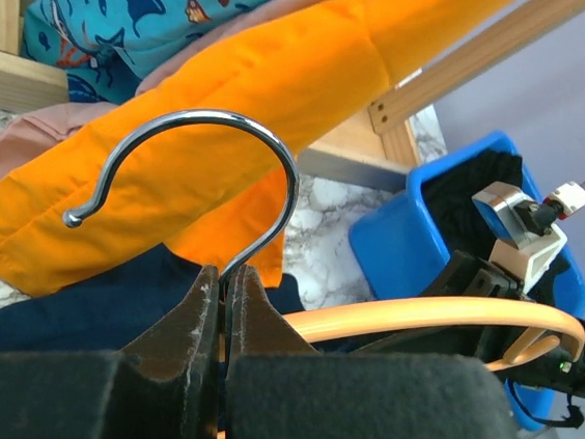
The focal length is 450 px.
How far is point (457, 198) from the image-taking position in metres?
0.68

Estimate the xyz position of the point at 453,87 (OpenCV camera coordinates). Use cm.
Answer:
(22.2, -18.3, 64.3)

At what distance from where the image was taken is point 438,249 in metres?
0.49

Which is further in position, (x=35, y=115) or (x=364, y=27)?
(x=35, y=115)

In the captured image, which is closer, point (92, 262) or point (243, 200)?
point (92, 262)

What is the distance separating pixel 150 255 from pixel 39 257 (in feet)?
0.30

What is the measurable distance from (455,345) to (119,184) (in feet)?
0.80

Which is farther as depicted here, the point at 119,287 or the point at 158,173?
the point at 119,287

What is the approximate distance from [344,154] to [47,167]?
1.269ft

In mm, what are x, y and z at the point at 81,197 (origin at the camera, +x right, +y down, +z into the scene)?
(-118, -12, 239)

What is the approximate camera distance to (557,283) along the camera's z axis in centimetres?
76.2

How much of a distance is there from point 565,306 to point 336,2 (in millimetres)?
733

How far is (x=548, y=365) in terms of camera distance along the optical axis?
32.3cm

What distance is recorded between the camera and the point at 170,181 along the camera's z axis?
22.8cm

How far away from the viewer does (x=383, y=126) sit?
28.31 inches

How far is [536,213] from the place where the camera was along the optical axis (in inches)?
12.52

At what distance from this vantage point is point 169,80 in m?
0.21

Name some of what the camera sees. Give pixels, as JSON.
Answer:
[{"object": "orange plastic hanger", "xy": [430, 314]}]
